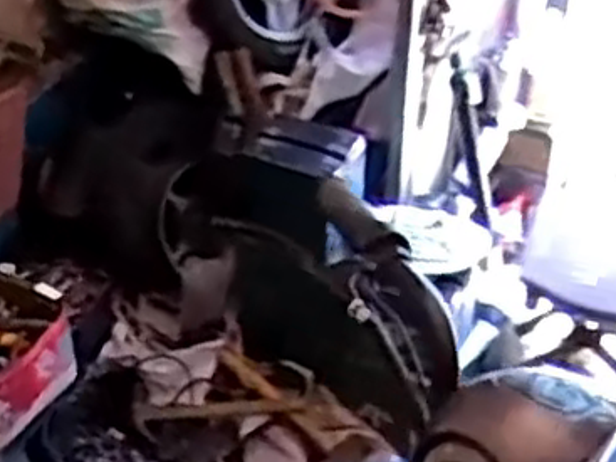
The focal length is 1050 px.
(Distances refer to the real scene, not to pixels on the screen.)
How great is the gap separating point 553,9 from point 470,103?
0.49 metres

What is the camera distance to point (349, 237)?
866 mm

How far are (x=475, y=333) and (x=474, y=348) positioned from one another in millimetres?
37

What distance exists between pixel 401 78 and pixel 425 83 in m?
0.05

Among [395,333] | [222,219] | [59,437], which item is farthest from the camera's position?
[222,219]

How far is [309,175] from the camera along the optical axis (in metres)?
1.82

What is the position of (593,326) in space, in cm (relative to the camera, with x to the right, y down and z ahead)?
(54.4, 18.3, 204.5)

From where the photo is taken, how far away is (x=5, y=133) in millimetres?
1814

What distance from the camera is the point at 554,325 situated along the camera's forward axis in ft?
7.11

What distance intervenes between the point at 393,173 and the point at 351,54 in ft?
0.84

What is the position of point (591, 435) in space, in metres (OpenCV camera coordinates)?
(0.190, 0.138, 0.719)

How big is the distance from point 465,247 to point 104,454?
0.74 meters

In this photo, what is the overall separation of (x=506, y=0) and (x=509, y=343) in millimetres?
798

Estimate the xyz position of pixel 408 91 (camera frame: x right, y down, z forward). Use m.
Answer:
(0.201, -0.280, 2.130)

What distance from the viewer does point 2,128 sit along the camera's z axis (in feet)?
5.88

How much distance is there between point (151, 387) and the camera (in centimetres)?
196.0

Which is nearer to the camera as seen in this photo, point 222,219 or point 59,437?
point 59,437

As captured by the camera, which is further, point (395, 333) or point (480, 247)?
point (480, 247)

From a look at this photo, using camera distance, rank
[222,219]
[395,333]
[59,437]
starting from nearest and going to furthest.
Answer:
[395,333], [59,437], [222,219]

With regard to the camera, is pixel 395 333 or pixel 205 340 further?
pixel 205 340

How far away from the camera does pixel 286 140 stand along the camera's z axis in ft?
6.23

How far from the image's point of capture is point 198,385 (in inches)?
77.73

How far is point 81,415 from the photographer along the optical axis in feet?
6.23
